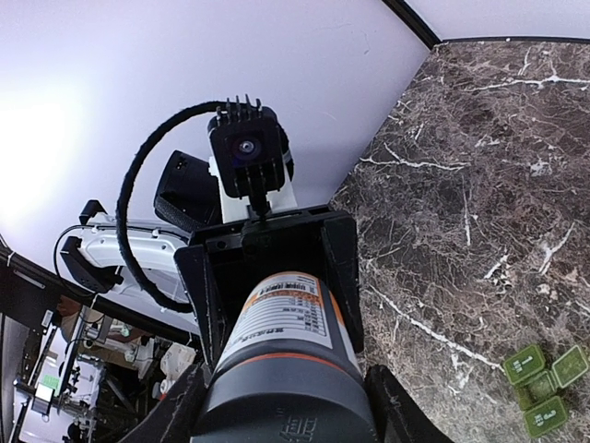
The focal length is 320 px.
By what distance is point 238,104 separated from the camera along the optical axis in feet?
0.50

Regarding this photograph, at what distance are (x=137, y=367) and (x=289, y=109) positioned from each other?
1263mm

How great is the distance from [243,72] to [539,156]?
21.77 inches

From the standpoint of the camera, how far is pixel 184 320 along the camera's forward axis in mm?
795

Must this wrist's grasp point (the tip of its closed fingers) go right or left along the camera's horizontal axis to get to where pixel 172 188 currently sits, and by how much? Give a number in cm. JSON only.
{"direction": "left", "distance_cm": 9.5}

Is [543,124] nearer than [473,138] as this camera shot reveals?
Yes

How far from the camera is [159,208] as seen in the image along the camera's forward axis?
0.27m

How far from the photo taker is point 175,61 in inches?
21.84

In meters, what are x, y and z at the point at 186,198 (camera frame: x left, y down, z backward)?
(0.084, -0.020, -0.257)

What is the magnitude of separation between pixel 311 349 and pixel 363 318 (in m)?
0.41

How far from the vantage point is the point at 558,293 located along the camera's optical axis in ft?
0.78

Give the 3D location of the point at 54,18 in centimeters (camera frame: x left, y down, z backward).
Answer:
(47.7, -41.9, -43.5)

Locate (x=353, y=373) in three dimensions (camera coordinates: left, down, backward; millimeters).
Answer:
(-19, 42, -80)

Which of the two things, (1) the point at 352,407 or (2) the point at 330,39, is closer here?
(1) the point at 352,407

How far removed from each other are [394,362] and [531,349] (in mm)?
191

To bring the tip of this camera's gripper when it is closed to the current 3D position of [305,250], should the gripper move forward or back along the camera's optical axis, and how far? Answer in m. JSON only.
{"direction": "forward", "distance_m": 0.098}

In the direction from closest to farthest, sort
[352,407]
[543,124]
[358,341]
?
[352,407] → [358,341] → [543,124]

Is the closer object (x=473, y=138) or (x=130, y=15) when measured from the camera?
(x=473, y=138)

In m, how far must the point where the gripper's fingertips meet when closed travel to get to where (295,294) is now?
0.04

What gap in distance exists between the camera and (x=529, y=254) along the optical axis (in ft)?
0.94

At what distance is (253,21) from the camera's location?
0.56m

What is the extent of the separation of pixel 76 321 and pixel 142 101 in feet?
2.18

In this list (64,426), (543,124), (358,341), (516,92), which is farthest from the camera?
(64,426)

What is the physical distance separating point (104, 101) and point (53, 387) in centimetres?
347.2

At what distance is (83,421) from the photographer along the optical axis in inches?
85.96

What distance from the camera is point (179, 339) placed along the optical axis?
79.9cm

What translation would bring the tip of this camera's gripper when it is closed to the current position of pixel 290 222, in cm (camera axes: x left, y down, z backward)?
(-0.2, -5.2, -9.5)
